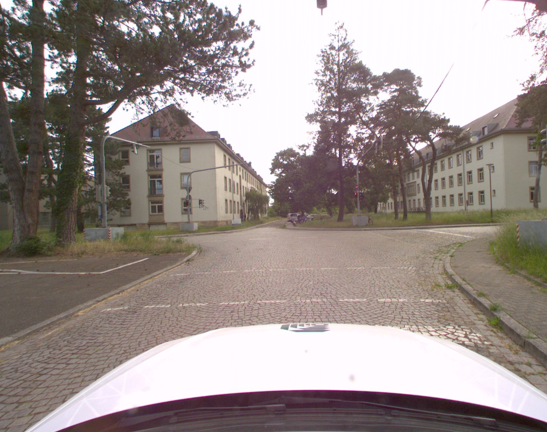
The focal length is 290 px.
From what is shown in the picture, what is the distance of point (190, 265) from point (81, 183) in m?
8.42

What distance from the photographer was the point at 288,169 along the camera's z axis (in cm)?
4875

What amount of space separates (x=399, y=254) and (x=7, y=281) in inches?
453

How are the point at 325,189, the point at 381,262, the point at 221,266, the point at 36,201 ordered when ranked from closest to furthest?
the point at 381,262
the point at 221,266
the point at 36,201
the point at 325,189

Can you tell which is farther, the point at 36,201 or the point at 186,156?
the point at 186,156

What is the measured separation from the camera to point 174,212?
41471mm

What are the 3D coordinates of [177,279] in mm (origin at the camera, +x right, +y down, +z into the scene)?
(-2458, 1641, 7931)

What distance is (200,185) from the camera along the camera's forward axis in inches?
1621

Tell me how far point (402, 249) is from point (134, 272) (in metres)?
9.61

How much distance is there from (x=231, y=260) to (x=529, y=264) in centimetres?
845

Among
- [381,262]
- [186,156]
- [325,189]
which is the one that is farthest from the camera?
[186,156]

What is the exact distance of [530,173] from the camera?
37.1m

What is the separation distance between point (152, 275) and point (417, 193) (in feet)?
231

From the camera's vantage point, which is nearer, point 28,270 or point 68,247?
point 28,270

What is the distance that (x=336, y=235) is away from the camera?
1948 centimetres

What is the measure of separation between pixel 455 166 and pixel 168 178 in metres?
48.3

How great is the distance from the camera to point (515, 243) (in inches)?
279

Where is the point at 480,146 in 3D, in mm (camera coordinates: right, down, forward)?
(32412, -10819, 42857)

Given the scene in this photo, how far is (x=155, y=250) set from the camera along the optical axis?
12988 millimetres

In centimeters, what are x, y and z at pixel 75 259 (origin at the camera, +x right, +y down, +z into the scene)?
(-747, 165, 1195)

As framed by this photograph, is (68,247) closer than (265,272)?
No

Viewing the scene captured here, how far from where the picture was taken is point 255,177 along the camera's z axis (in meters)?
77.8

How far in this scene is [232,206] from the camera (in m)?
50.3
